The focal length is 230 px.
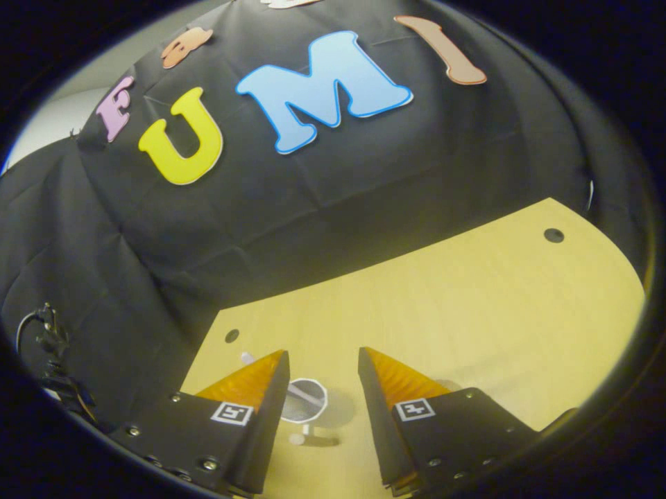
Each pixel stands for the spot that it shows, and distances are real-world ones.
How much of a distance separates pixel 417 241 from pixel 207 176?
647mm

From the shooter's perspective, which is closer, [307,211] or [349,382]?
[349,382]

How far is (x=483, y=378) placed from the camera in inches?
8.42

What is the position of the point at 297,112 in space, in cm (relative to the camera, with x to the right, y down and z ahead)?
(-7.3, -37.9, 45.7)

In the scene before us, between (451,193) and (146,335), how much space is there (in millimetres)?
1286

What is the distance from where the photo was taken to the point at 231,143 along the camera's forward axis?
513 mm

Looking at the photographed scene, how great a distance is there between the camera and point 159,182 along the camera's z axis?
0.568 m

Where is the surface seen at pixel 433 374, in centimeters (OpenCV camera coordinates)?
(15.3, 19.9, 26.1)

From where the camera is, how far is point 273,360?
11.9 centimetres

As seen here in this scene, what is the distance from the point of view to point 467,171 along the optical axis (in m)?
0.488

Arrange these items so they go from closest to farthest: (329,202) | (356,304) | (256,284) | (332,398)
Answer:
(332,398) < (356,304) < (329,202) < (256,284)

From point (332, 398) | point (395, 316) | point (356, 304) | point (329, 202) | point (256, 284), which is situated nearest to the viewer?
point (332, 398)

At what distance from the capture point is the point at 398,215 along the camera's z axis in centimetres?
58.9

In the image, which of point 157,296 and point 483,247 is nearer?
point 483,247

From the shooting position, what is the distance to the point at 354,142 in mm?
491

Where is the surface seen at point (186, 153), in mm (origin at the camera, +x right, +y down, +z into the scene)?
(-419, -339, 519)

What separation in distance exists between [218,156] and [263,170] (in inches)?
5.75

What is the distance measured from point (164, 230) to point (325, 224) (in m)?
0.593

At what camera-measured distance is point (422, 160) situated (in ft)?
1.614

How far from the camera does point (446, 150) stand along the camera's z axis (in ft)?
1.525

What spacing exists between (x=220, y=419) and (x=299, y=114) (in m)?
0.603

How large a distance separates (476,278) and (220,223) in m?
0.717

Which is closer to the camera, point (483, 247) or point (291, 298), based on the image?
point (483, 247)
